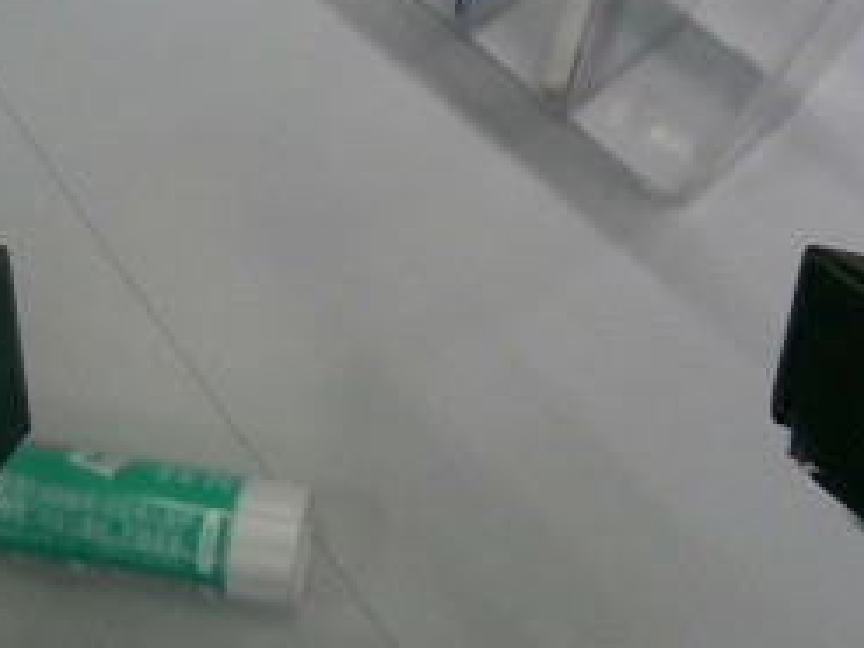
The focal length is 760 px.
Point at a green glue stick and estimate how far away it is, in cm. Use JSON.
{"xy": [190, 527], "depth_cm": 15.5}
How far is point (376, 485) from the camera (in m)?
0.180
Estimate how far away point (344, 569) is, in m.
0.171
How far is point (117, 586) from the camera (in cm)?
17.3
